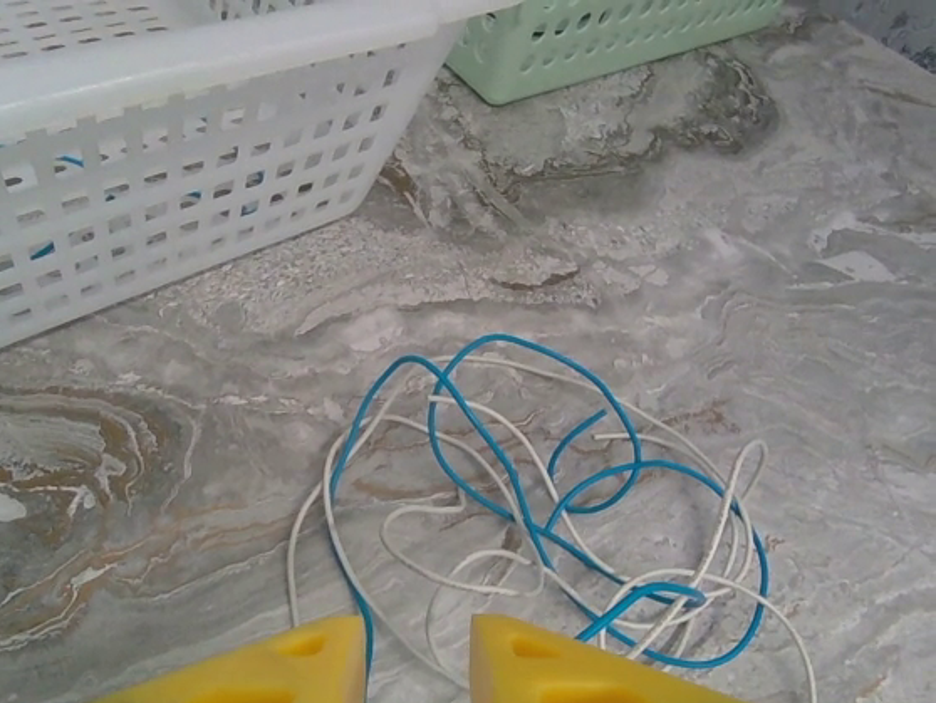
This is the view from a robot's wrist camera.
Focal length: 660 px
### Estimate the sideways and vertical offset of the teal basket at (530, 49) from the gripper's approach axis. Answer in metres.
0.051 metres to the right; 0.089 metres up

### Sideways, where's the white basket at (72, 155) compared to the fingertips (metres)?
0.079 metres to the left

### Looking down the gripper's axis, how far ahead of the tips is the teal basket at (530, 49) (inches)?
10.5 inches

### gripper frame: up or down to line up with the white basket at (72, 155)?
up

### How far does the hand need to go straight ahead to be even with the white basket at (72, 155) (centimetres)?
8.9 centimetres

